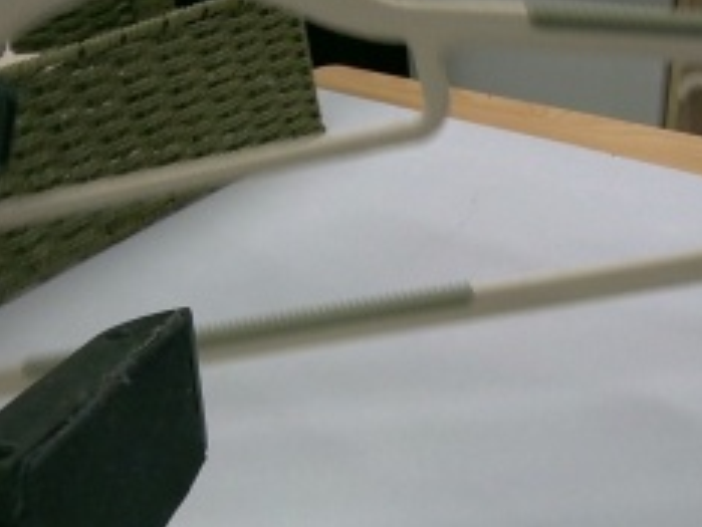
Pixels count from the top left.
Q1. Roughly how much farther back than the spot at (236, 498) is the spot at (67, 124), in cm? Return JSON.
A1. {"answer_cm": 14.9}

Q2. Roughly how much farther back than the spot at (513, 519) is the spot at (622, 64), in cm? Return JSON.
A2. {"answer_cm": 119.5}

Q3. Roughly how much farther back than the spot at (100, 167) is the spot at (296, 37), in cm? Return JSON.
A3. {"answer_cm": 6.9}

